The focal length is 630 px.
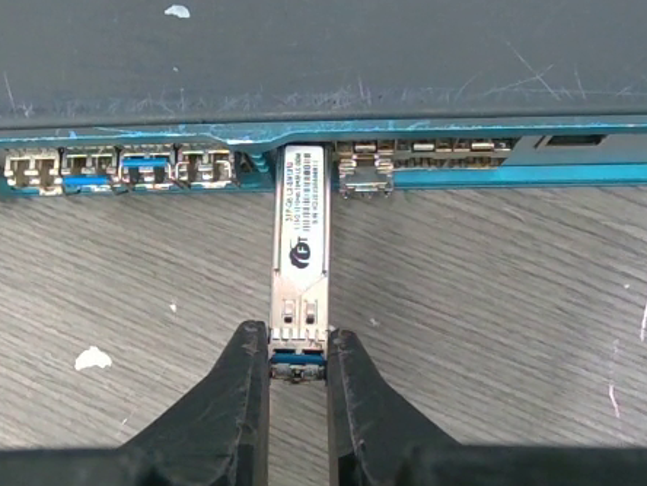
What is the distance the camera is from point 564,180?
0.17 m

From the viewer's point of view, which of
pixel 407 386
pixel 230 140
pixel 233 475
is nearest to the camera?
pixel 233 475

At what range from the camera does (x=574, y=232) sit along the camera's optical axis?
175 millimetres

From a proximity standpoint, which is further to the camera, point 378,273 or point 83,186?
point 378,273

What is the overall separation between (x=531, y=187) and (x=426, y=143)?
1.55 inches

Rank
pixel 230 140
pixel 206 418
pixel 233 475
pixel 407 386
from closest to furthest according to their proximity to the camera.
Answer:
1. pixel 233 475
2. pixel 206 418
3. pixel 230 140
4. pixel 407 386

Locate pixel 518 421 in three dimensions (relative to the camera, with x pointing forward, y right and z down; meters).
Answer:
(0.166, 0.052, 0.047)

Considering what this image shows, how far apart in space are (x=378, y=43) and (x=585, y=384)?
0.10 m

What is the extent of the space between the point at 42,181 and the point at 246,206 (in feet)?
0.18

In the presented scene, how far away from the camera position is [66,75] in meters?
0.14

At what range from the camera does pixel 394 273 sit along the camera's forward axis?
17.5 cm

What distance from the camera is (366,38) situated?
14.3cm

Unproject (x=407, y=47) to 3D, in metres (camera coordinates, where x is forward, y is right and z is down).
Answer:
(0.142, 0.019, -0.043)

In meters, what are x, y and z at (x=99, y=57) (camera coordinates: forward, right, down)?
(0.145, -0.051, -0.042)

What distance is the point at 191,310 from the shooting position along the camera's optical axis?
0.579 ft

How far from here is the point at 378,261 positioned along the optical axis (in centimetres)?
17.6

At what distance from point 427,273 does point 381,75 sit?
59 mm

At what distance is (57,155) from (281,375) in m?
0.08

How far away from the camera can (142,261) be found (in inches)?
7.07

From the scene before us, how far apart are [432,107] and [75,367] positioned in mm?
119

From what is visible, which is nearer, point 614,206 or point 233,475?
point 233,475

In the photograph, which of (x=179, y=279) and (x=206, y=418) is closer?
(x=206, y=418)

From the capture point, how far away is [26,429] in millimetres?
172
